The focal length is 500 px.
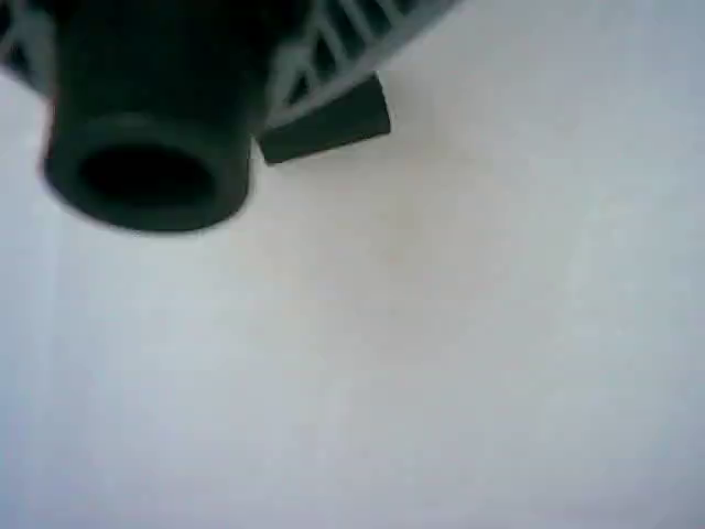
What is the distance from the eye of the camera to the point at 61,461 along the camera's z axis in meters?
0.286

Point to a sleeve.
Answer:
(144, 165)
